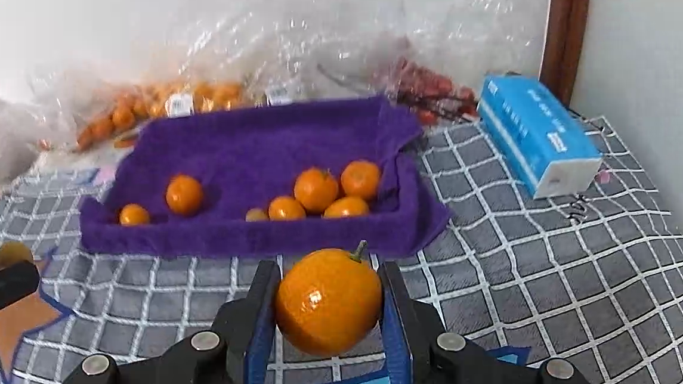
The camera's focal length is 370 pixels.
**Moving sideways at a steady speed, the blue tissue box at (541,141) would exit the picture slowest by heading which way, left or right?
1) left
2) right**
1) left

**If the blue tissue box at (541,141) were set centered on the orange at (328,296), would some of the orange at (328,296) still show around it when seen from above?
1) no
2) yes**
1) no

